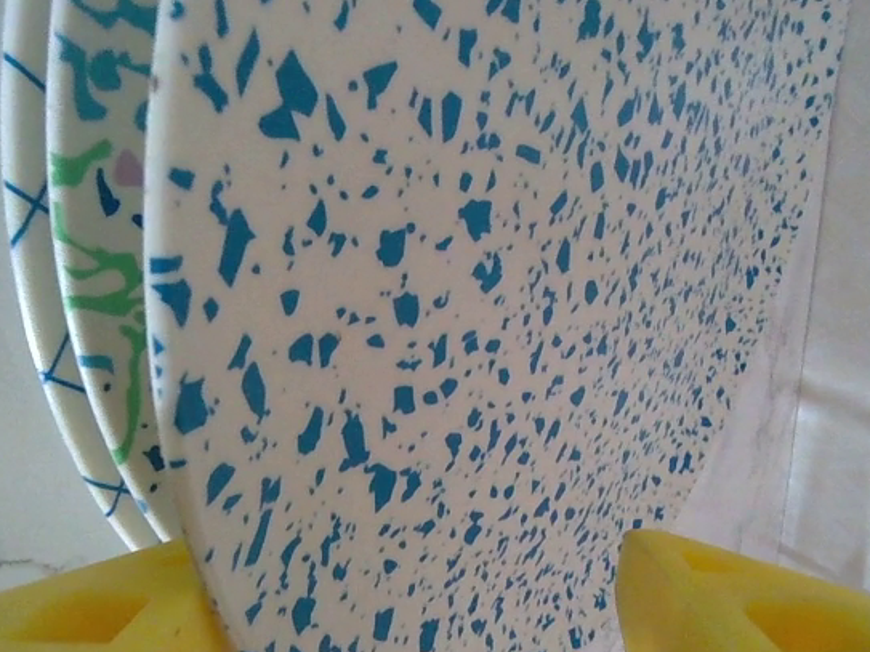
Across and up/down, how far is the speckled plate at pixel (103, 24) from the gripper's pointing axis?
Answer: Left by 39 millimetres / up by 72 millimetres.
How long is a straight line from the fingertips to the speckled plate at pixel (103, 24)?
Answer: 83 millimetres.
